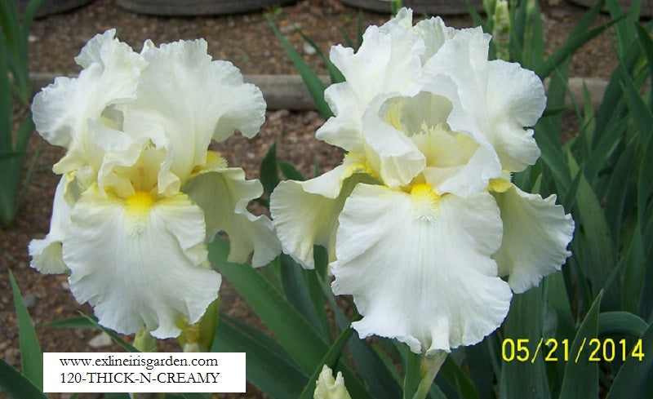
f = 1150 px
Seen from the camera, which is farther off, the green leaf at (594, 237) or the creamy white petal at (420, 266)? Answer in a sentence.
The green leaf is further away.
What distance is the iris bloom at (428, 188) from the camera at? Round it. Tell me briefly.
Maybe 20 inches.
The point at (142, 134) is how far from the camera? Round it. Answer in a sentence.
It's 21 inches away.
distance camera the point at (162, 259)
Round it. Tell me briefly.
20 inches.
